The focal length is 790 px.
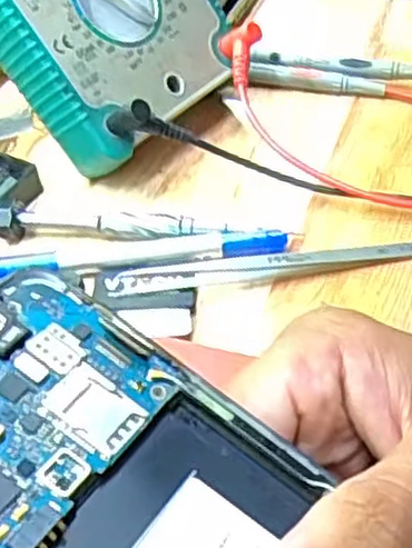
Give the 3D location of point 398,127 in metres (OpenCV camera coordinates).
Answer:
(0.097, -0.074, 0.390)

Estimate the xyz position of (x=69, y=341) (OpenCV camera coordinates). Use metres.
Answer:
(-0.029, 0.015, 0.174)

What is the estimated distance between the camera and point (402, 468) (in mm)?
157

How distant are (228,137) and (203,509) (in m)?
0.264

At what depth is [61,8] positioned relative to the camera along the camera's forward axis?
0.344 meters

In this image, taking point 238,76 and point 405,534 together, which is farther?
point 238,76

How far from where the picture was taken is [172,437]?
170mm

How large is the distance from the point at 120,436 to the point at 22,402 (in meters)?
0.021

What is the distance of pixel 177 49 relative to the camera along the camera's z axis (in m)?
0.375

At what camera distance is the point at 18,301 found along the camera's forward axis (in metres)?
0.179

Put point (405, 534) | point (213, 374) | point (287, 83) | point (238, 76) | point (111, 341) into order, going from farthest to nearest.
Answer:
point (287, 83), point (238, 76), point (213, 374), point (111, 341), point (405, 534)

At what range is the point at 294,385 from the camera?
0.590ft

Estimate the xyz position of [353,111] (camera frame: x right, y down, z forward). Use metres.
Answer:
(0.076, -0.084, 0.403)

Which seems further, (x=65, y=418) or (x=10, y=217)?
(x=10, y=217)

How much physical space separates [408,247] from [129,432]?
0.626 ft

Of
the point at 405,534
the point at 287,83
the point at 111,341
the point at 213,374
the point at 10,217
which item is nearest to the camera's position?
the point at 405,534

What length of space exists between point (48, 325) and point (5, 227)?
0.176m

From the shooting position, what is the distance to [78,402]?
16.4 cm

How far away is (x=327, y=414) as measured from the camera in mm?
181

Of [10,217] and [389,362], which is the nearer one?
[389,362]

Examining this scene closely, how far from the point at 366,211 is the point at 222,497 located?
0.205 meters

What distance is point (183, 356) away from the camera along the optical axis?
29.0 centimetres

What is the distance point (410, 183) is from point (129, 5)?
15.2 centimetres
